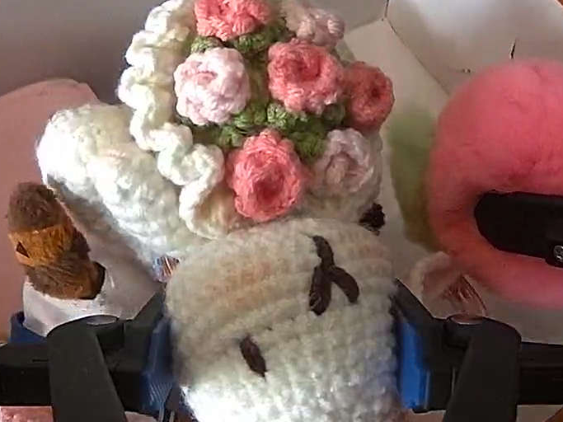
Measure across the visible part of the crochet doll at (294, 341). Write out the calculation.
True size ≈ 4.0 cm
Edge pixels: (175, 347), (394, 337)
Size in the image = √((394 − 175)² + (347 − 337)²) = 219 px
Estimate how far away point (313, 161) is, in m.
0.116
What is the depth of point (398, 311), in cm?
11.1
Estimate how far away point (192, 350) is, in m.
0.105
